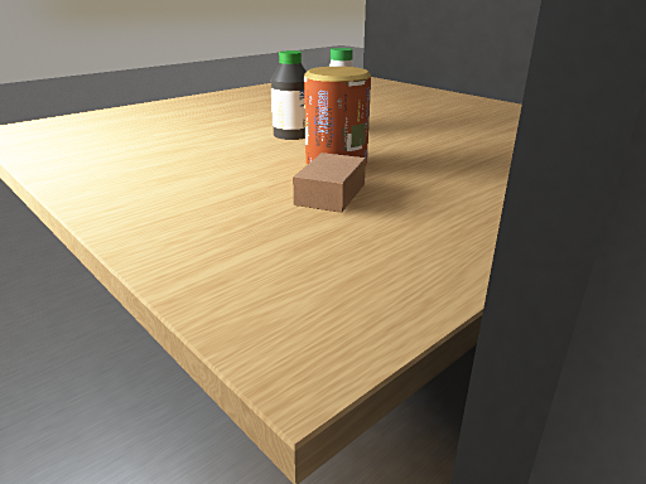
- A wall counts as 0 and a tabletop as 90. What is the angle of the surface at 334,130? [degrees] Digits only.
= 0
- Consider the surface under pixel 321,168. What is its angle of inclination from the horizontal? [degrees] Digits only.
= 0
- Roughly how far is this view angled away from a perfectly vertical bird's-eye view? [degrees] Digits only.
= 62
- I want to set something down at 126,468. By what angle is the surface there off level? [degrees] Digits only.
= 0
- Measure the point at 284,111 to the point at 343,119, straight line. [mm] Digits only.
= 164
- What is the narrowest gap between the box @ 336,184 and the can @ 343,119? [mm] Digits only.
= 12
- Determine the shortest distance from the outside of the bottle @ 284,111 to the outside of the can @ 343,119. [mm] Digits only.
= 82
